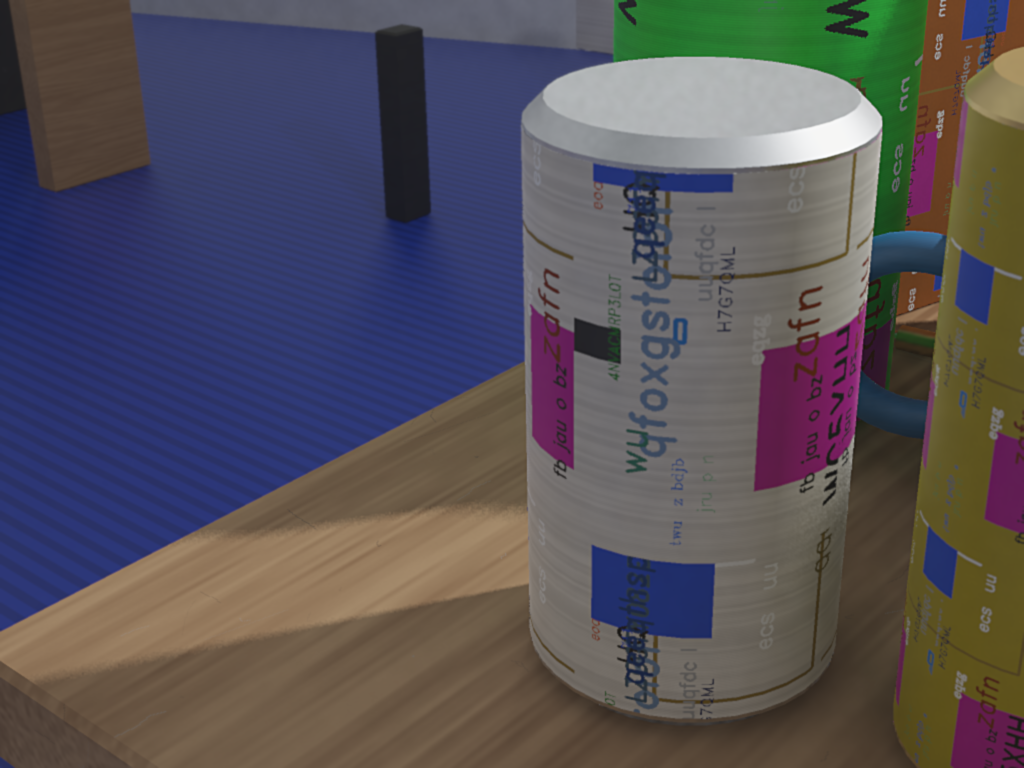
Operator: What distance is the can at <692, 377> from the camera at?
Robot: ~26.0cm
Operator: I'd like the distance from the camera to the surface at <734, 186>.
Robot: ~24.5cm
Operator: Report the point-to-point distance between the can at <692, 377> and the surface at <456, 211>.
Robot: ~239.5cm
